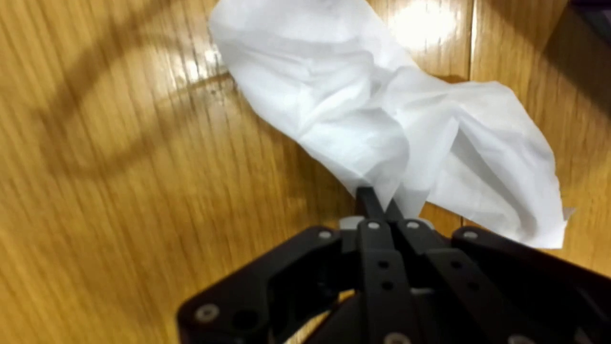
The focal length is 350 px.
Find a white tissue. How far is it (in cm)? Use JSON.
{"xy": [344, 95], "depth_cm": 15.5}
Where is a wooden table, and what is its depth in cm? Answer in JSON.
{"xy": [143, 239], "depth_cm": 19.2}
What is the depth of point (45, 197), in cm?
18.0
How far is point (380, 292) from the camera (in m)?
0.086
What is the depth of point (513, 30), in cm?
16.1
